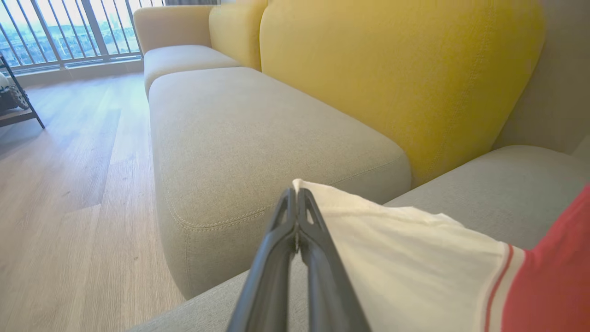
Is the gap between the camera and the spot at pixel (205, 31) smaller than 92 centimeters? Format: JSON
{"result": false}
